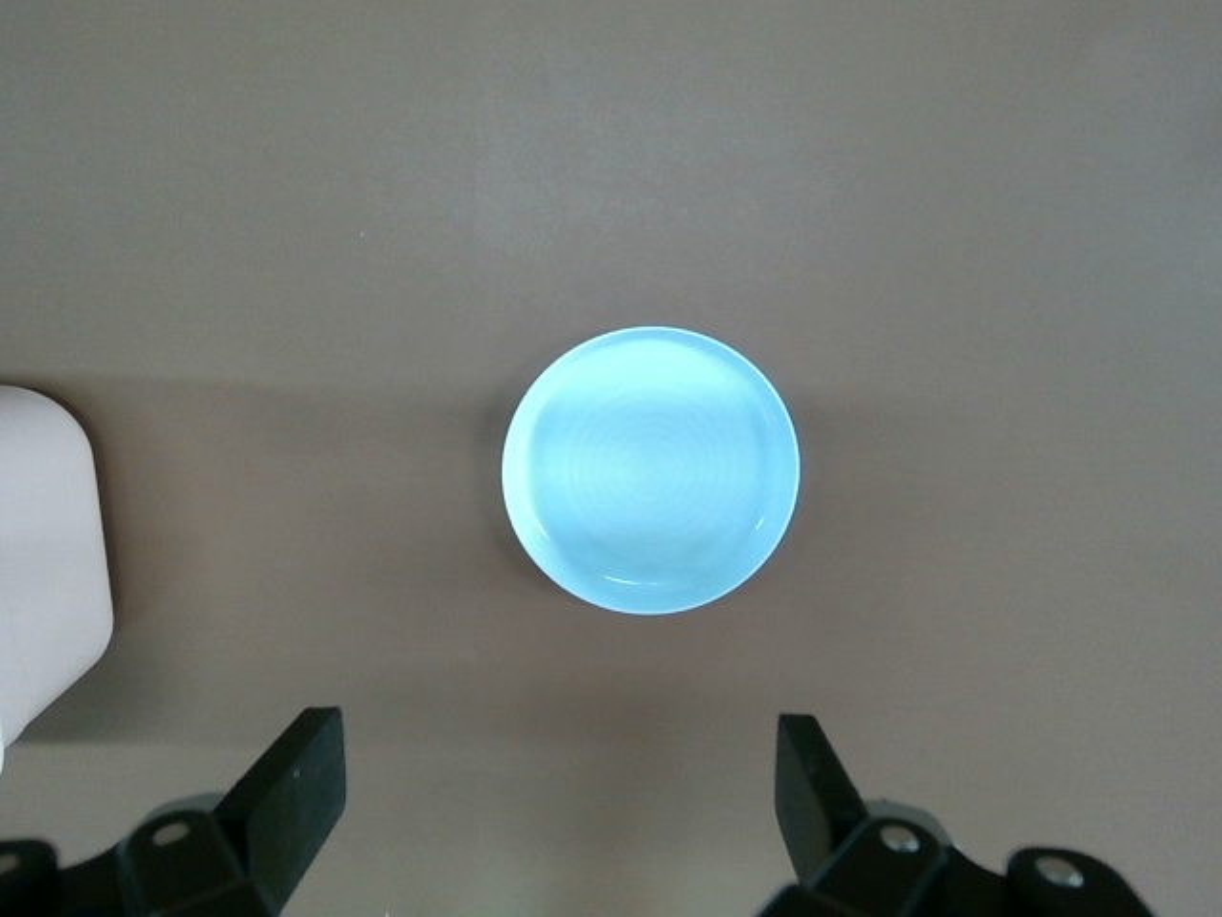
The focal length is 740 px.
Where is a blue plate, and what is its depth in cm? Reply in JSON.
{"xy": [652, 467], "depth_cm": 47.3}
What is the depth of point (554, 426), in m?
0.463
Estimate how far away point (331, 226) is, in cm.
43.8
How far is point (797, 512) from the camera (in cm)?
48.6
